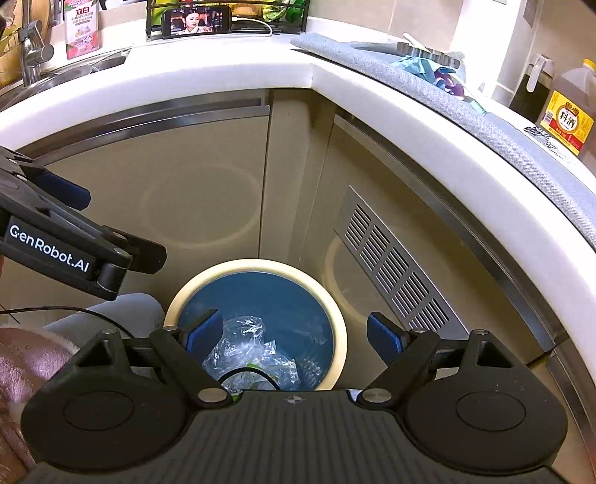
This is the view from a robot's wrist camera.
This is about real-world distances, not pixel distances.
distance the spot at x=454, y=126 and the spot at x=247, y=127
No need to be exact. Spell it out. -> two hundred forty millimetres
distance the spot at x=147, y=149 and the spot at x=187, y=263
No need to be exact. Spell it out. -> one hundred eighty-nine millimetres
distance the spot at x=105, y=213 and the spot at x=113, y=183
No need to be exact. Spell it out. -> forty-four millimetres
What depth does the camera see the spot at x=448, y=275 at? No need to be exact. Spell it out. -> two hundred thirty-four millimetres
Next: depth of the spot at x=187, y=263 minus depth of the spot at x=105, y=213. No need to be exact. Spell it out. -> one hundred ten millimetres
